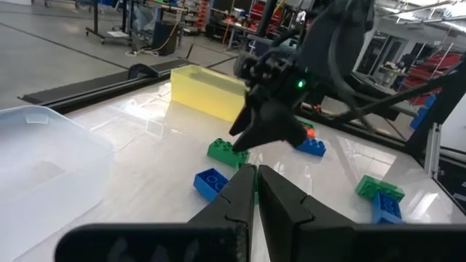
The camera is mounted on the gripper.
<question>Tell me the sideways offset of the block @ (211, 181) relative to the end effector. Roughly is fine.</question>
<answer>About 0.04 m left, I think.</answer>
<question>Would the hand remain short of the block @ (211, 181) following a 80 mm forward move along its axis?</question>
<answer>yes</answer>
